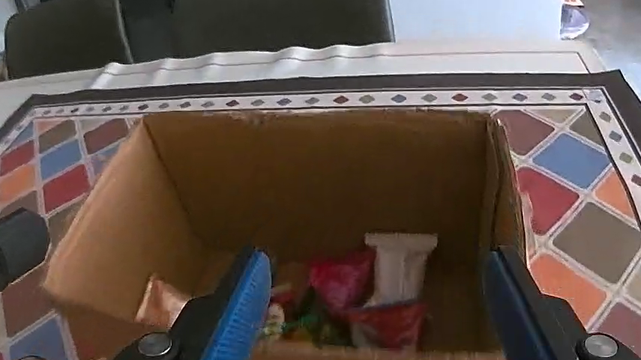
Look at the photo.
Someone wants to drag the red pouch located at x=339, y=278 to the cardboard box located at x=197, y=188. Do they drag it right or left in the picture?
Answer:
left
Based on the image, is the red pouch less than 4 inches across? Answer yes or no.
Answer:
yes
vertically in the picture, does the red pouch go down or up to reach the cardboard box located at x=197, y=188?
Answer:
up
